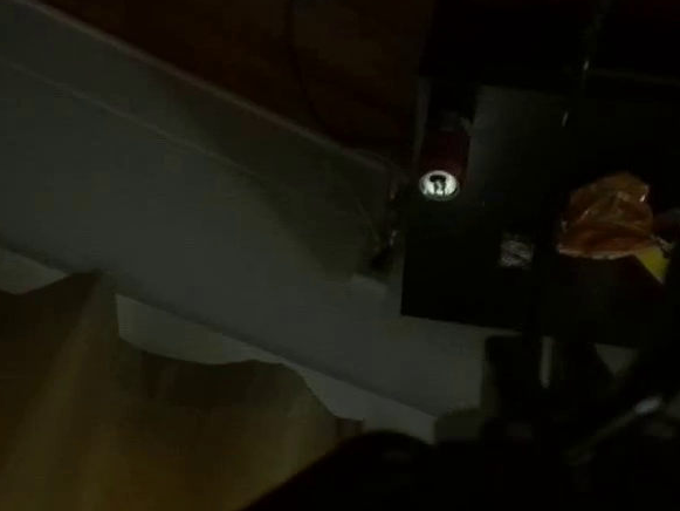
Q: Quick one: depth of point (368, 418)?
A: 1478 millimeters
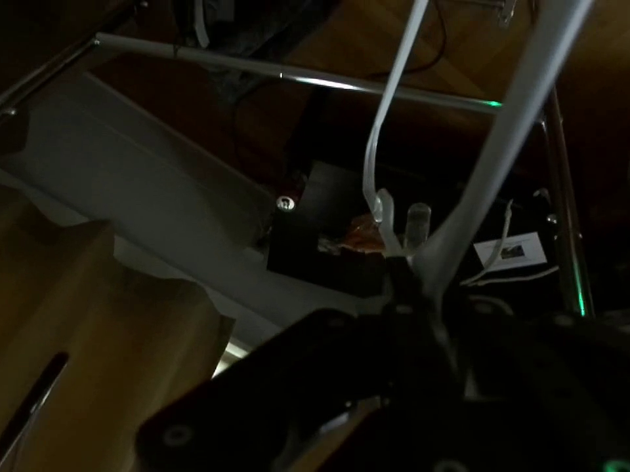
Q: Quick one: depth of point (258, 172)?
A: 2009 millimeters
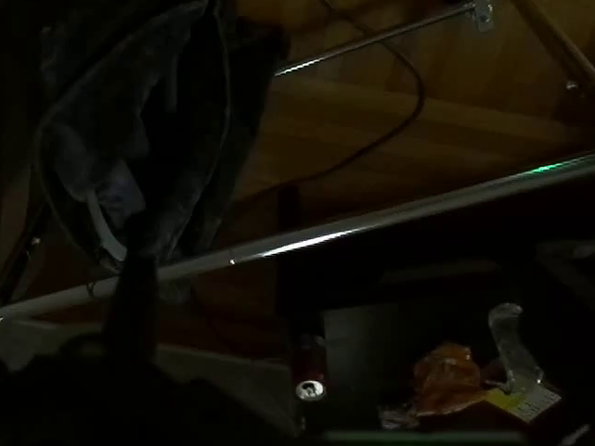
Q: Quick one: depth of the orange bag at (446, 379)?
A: 1288 millimeters
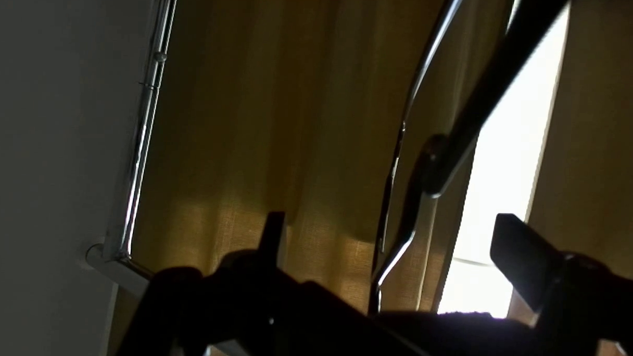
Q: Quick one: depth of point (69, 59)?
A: 1345 millimeters
